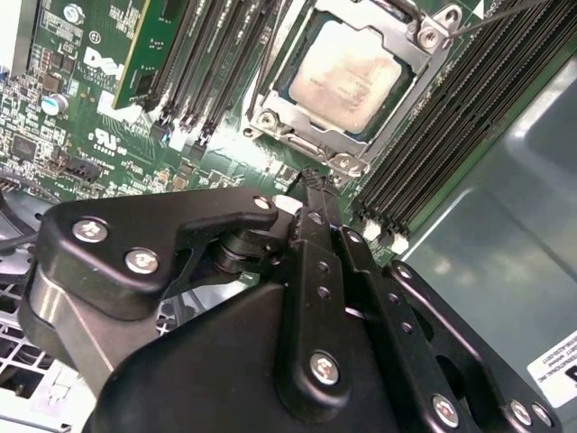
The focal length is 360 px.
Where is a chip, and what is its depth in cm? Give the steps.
Position in the image: (347, 74)
Opposite edges: (308, 53), (383, 100)
Size in the image = sqrt((383 - 308)**2 + (100 - 53)**2) = 89 px
Actual size ~ 4.3 cm
Depth = focal length * actual size / size in the image = 360 * 4.3 / 89 = 17.4 cm
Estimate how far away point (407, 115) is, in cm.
18.4
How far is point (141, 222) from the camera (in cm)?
8.0
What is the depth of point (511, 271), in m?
0.15
